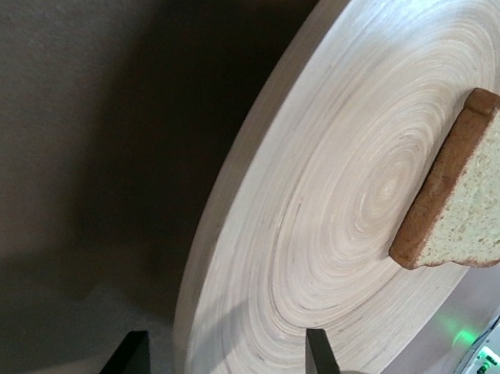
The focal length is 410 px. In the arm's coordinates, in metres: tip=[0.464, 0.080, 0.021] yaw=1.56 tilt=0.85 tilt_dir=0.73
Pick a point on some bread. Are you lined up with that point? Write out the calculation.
Bread: at (497, 191)
Spot straight below the gripper: (228, 348)
Gap right in the image ≈ 0.199 m
Gap up in the image ≈ -0.010 m (measured parallel to the ground, though from here the point appears above the landing spot)
Image right, in the arm's axes = (cos(yaw), sin(yaw)) = (cos(1.56), sin(1.56)) = (0.011, 1.000)
Image up, in the arm's axes = (-sin(yaw), cos(yaw)) = (-1.000, 0.011)
Move = gap right × image right + gap up × image up = 0.199 × (0.011, 1.000) + (-0.010) × (-1.000, 0.011) = (0.012, 0.199) m
Goal = tip + move = (0.464, 0.080) + (0.012, 0.199) = (0.476, 0.279) m
Distance to move = √(0.012² + 0.199²) = 0.199 m
Lined up (within 0.02 m)? 0.199 ≥ 0.02, so no
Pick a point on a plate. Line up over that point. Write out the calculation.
Plate: at (334, 201)
Spot straight below the gripper: (228, 348)
Gap right in the image ≈ 0.076 m
Gap up in the image ≈ 0.027 m
Image right, in the arm's axes = (cos(yaw), sin(yaw)) = (cos(1.56), sin(1.56)) = (0.011, 1.000)
Image up, in the arm's axes = (-sin(yaw), cos(yaw)) = (-1.000, 0.011)
Move = gap right × image right + gap up × image up = 0.076 × (0.011, 1.000) + 0.027 × (-1.000, 0.011) = (-0.026, 0.076) m
Goal = tip + move = (0.464, 0.080) + (-0.026, 0.076) = (0.438, 0.156) m
Distance to move = √((-0.026)² + 0.076²) = 0.080 m
Already lined up (within 0.02 m)? 0.080 ≥ 0.02, so no
